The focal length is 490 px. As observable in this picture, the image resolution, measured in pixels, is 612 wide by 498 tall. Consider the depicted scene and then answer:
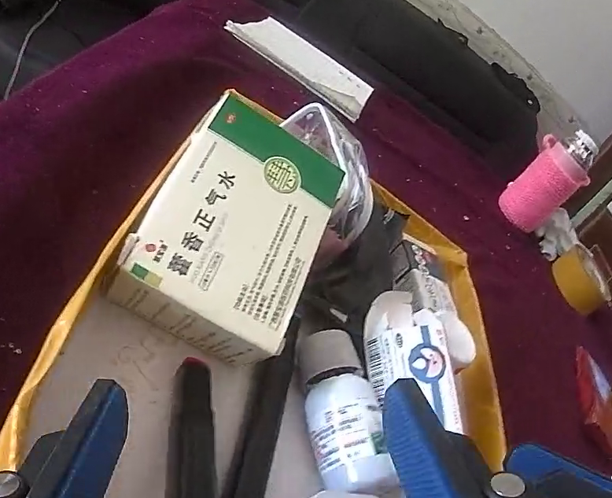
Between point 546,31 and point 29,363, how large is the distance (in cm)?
200.3

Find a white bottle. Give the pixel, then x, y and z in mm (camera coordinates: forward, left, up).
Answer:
(340, 419), at (192, -15, -71)

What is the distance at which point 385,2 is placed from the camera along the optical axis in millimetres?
1430

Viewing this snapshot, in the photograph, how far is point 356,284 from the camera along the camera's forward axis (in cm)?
24.5

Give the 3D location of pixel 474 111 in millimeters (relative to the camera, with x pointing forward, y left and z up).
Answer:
(1603, -608, 488)

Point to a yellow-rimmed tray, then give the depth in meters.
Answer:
(29, 403), 0.109 meters

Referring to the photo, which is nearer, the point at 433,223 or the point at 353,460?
the point at 353,460

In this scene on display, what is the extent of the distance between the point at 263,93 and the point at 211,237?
306 millimetres

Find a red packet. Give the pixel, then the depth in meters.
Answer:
(599, 388), 0.458 meters

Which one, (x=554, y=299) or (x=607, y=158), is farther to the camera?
(x=607, y=158)

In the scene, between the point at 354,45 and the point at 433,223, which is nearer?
the point at 433,223

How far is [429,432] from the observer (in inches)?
3.71

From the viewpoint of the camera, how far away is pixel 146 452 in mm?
160

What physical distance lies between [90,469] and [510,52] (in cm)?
197.9

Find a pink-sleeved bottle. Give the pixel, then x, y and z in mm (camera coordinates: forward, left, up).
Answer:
(544, 183), at (657, -359, 99)

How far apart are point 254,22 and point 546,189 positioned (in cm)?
47.8

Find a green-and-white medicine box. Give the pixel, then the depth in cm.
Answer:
[226, 238], 18.6 cm

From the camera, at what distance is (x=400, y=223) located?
32.9cm

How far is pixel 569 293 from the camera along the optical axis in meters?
0.649

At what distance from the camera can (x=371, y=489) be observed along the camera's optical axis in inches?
7.00

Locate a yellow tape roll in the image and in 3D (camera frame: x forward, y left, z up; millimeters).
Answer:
(584,278), at (636, -418, -39)

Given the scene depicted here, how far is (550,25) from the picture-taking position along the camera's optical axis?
157.7cm

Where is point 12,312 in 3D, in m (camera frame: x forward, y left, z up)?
(0.158, 0.111, -0.024)
